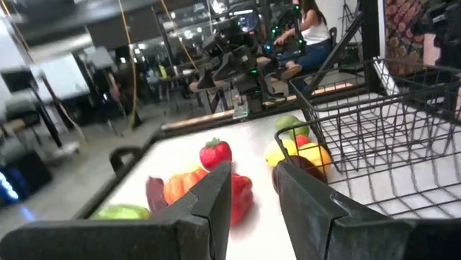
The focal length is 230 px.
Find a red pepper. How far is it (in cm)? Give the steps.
Pixel: (242, 184)
Edge pixels: (241, 219), (243, 176)
Apparent size = sqrt((243 - 241)^2 + (219 - 176)^2) = 43 px
Real size ≈ 6.2 cm
Depth = focal length * real size / apparent size = 230 * 6.2 / 43 = 33.2 cm
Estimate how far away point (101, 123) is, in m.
4.889
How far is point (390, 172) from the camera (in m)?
0.357
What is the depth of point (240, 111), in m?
0.820
